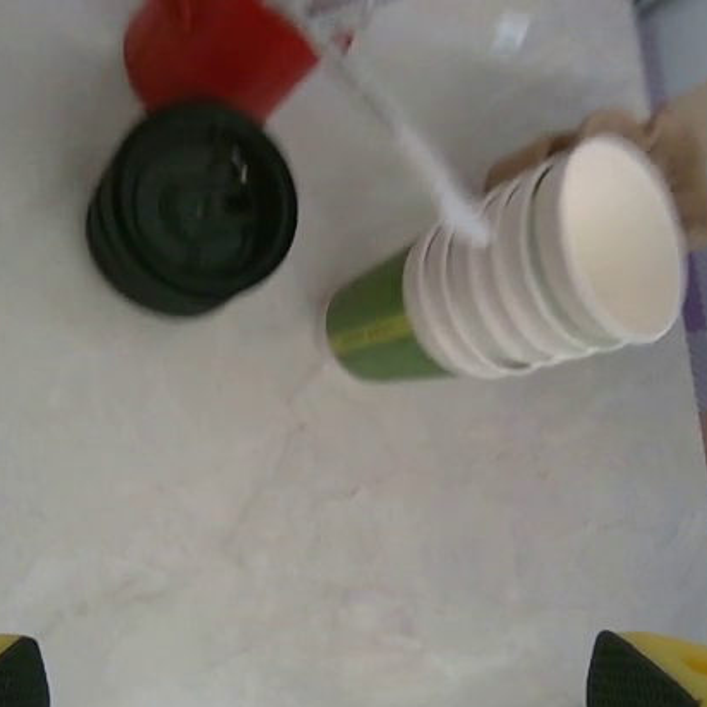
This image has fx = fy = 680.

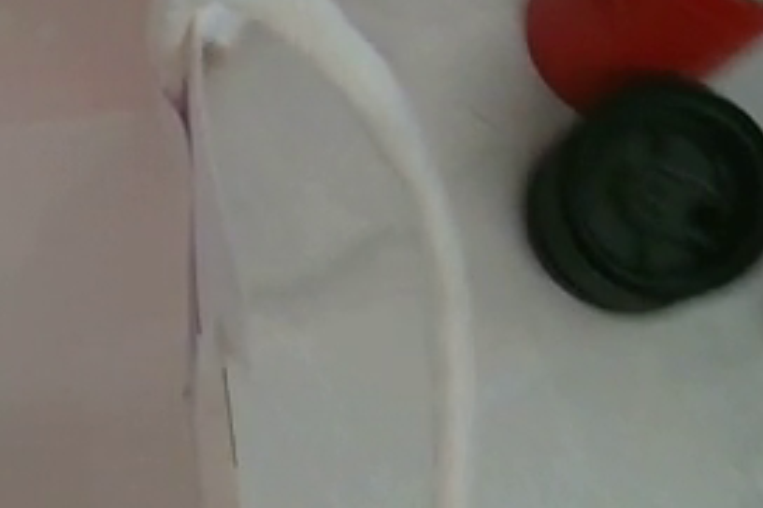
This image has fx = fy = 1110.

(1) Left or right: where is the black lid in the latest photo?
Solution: right
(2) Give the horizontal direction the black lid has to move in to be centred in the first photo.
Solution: right
